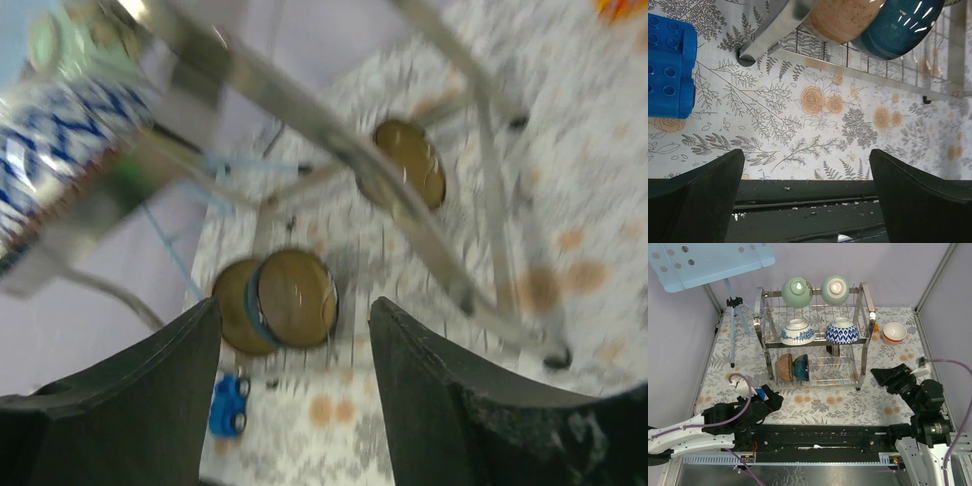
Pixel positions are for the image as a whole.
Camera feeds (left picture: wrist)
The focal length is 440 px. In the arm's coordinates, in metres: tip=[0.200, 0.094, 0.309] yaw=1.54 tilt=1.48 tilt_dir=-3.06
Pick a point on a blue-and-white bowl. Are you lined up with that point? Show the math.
Blue-and-white bowl: pixel (36, 172)
Where the gripper would land if it went straight down: (614, 417)
Error right in the picture ≈ -0.085 m
Error up in the picture ≈ 0.069 m
Picture right, in the arm's axes = (cos(yaw), sin(yaw)) = (cos(1.54), sin(1.54)) = (0.031, 1.000)
Picture up, in the arm's axes = (-sin(yaw), cos(yaw)) = (-1.000, 0.031)
Move = error right · picture right + error up · picture up = -0.085 · (0.031, 1.000) + 0.069 · (-1.000, 0.031) = (-0.072, -0.083) m
Target = tip + move = (0.200, 0.094) + (-0.072, -0.083) = (0.128, 0.011) m
Length of the move = √((-0.072)² + (-0.083)²) = 0.110 m
Lined up (within 0.02 m)? 0.110 ≥ 0.02, so no
